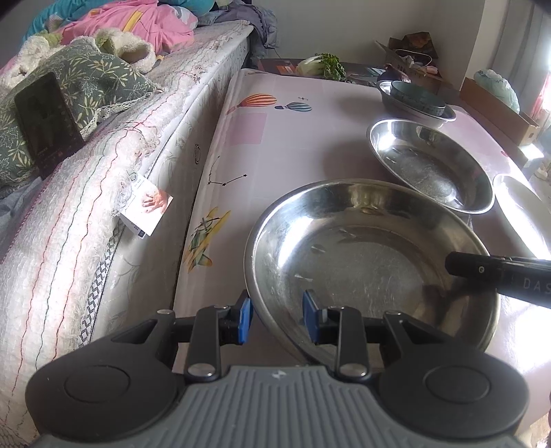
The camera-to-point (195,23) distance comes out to 79.8 centimetres.
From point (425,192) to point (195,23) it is 115.1 centimetres.
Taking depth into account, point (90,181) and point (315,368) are 22.4 centimetres apart.
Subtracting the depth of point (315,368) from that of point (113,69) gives 20.8 centimetres.
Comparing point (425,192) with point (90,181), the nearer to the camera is point (90,181).
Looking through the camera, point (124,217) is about 23.2 centimetres away.
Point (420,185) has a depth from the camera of 29.0 centimetres.
